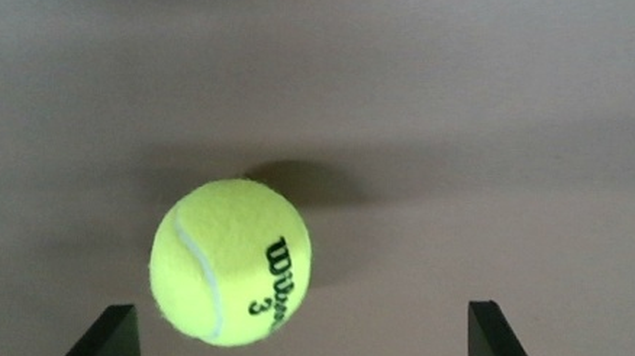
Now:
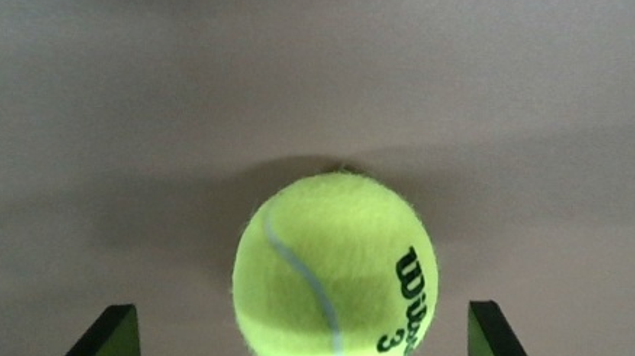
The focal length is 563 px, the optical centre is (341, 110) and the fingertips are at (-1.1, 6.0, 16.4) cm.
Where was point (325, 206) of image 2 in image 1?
[217, 203]
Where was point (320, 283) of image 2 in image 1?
[206, 262]
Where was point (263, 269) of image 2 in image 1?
[167, 251]
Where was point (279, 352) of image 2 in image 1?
[178, 313]
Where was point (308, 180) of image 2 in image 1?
[216, 182]
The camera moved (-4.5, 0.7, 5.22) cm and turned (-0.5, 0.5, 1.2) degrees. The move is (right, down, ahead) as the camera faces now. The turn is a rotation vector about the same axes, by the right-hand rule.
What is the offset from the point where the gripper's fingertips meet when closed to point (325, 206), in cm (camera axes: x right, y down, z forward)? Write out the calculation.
Match in image 1: (217, 203)
Lens distortion: small
Corrected for the turn = (217, 203) rotated by (0.5, -0.5, -1.2) degrees = (214, 201)
Parallax in x = 214 - 325 = -111 px
Pixels from centre = 214 - 341 = -127 px
Depth = (focal length × move right - pixels from centre × move ahead) / parallax = (563 × (-4.5) - (-127) × 5.22) / (-111) = (-2533.5 - (-662.94)) / (-111) = -1870.56 / (-111) = 16.9 cm
Right of the camera = (x - centre x) × depth / focal length = (325 - 341) × 16.9 / 563 = -0.5 cm
Down from the camera = (y - centre y) × depth / focal length = (206 - 110) × 16.9 / 563 = 2.9 cm
Offset = (right, down, depth) - fingertips = (-0.5, 2.9, 16.9) - (-1.1, 6.0, 16.4) = (0.6, -3.1, 0.5) cm
Is that point where the fingertips would close? no
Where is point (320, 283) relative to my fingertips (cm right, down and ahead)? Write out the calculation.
Match in image 1: (206, 262)
Lens distortion: small
Corrected for the turn = (206, 262) rotated by (0.5, -0.5, -1.2) degrees = (204, 260)
Parallax in x = 204 - 320 = -116 px
Pixels from centre = 204 - 341 = -137 px
Depth = (focal length × move right - pixels from centre × move ahead) / parallax = (563 × (-4.5) - (-137) × 5.22) / (-116) = (-2533.5 - (-715.14)) / (-116) = -1818.36 / (-116) = 15.7 cm
Right of the camera = (x - centre x) × depth / focal length = (320 - 341) × 15.7 / 563 = -0.6 cm
Down from the camera = (y - centre y) × depth / focal length = (283 - 110) × 15.7 / 563 = 4.8 cm
Offset = (right, down, depth) - fingertips = (-0.6, 4.8, 15.7) - (-1.1, 6.0, 16.4) = (0.5, -1.2, -0.7) cm
Is that point where the fingertips would close? maybe
